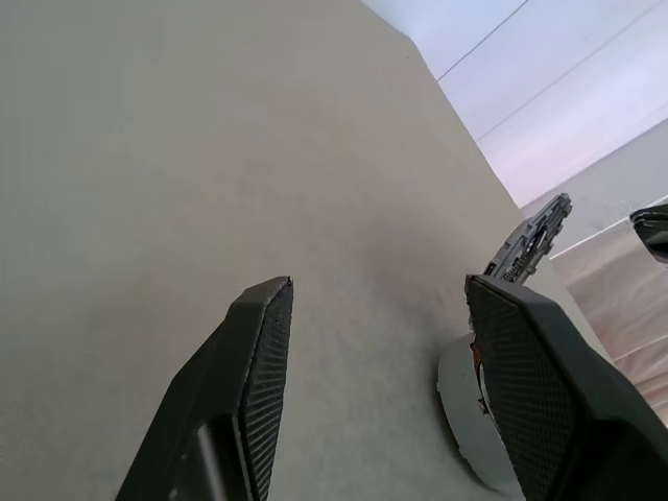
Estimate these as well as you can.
Of the spot at pixel [208, 191] and the spot at pixel [4, 401], the one with the larger depth is the spot at pixel [208, 191].
Of the spot at pixel [561, 312] and the spot at pixel [366, 343], the one with the larger depth is the spot at pixel [366, 343].
Of the spot at pixel [333, 308] and the spot at pixel [29, 286], the one with the larger depth is the spot at pixel [333, 308].
The camera is separated from the spot at pixel [310, 156] by 28.5 cm.
The direct distance between the spot at pixel [561, 312] and the spot at pixel [310, 156] works out to 23.3 cm.
